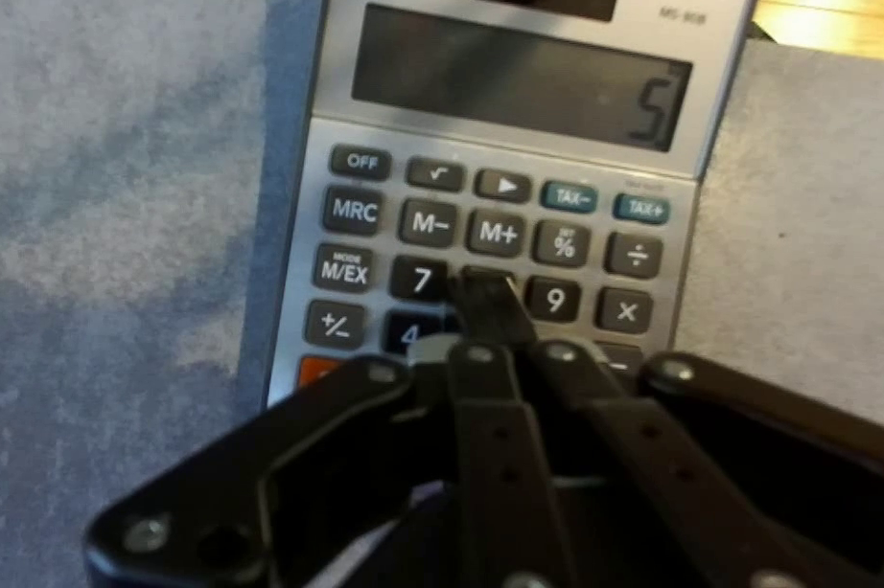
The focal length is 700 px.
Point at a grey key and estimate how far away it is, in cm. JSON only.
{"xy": [635, 251], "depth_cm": 17.8}
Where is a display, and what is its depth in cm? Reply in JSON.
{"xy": [447, 67], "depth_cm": 17.0}
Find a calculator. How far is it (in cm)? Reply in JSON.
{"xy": [532, 43], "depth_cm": 17.0}
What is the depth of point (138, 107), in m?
0.182
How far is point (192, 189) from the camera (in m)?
0.184
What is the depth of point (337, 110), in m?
0.170
